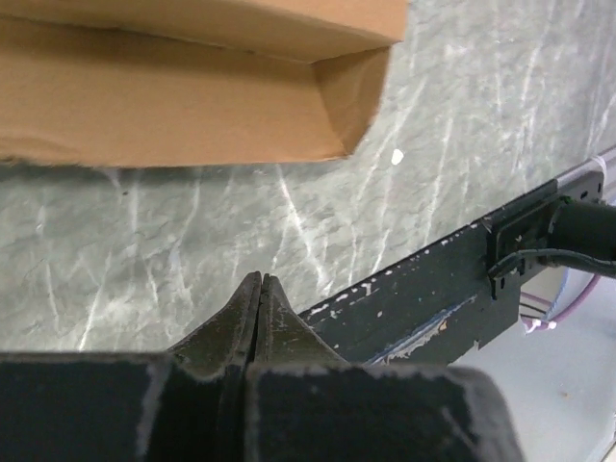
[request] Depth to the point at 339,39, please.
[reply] 17 centimetres
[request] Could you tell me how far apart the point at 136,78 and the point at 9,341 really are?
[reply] 12 centimetres
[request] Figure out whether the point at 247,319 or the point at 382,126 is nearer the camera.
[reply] the point at 247,319
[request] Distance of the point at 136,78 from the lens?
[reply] 16 centimetres
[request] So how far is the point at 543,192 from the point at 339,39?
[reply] 32 centimetres
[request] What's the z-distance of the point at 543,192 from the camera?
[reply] 40 centimetres
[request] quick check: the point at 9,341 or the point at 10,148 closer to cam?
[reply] the point at 10,148
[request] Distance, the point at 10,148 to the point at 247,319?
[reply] 10 centimetres
